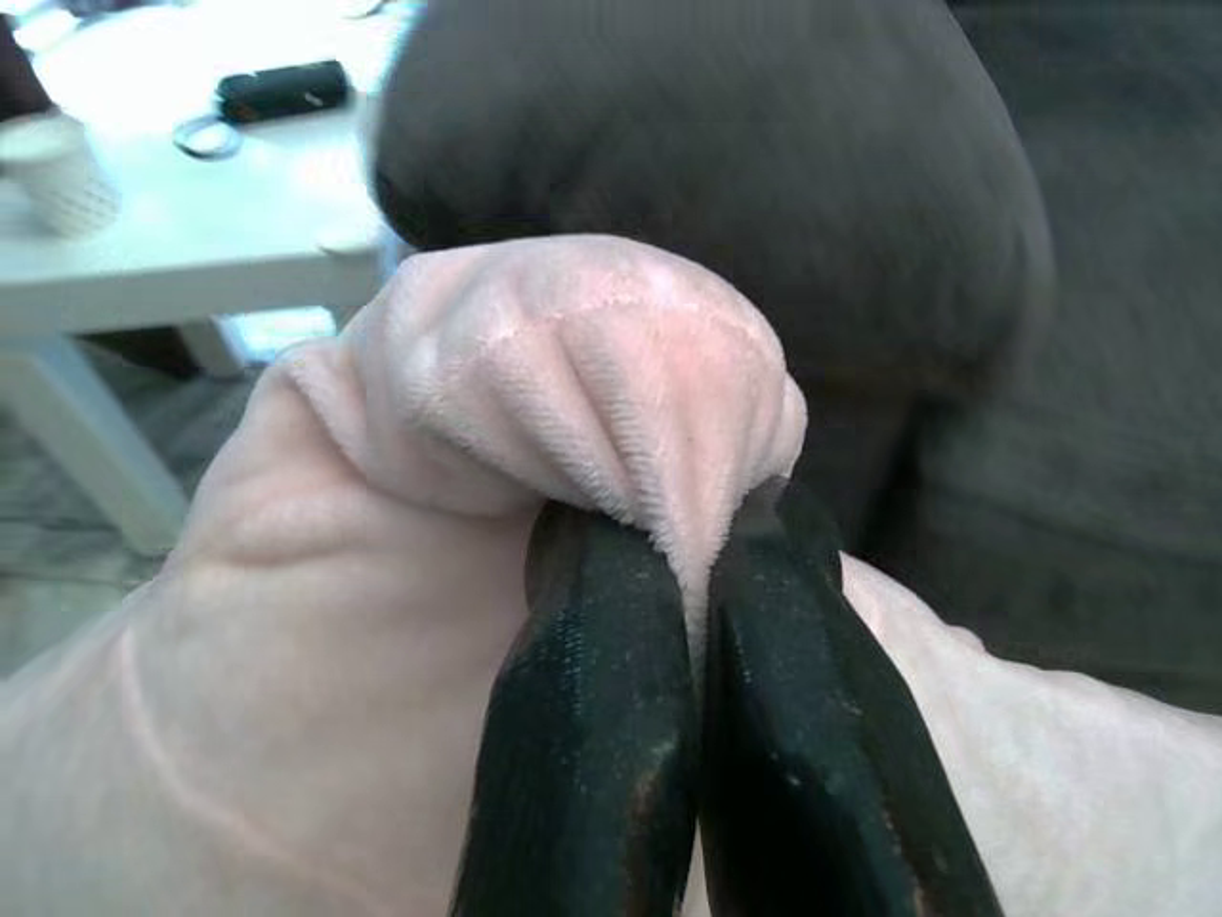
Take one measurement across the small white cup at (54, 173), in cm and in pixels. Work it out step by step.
Physical size ≈ 5.9 cm
Edge pixels: (24, 190), (93, 153)
Size in pixels = √((93 - 24)² + (190 - 153)²) = 78 px
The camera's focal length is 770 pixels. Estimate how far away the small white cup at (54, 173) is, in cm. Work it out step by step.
Distance from the camera = focal length × physical size / size in pixels = 770 × 5.9 / 78 = 58.2 cm
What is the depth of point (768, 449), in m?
0.086
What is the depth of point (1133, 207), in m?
0.371
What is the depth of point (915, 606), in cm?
15.8
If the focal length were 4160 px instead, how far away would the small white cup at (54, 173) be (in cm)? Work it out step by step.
Distance from the camera = focal length × physical size / size in pixels = 4160 × 5.9 / 78 = 314.7 cm
